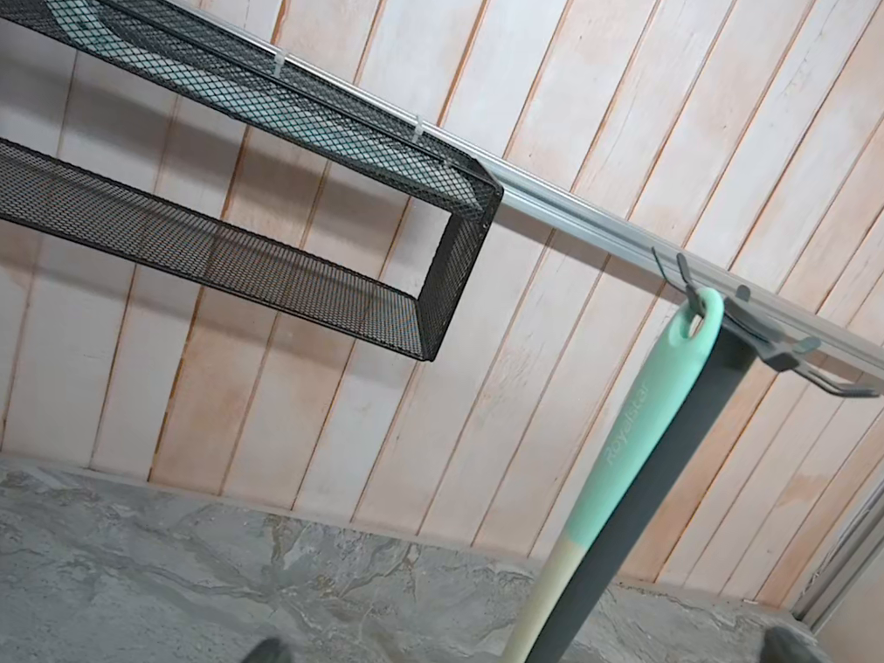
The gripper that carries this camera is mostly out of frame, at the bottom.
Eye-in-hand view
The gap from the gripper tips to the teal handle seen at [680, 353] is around 13 centimeters.
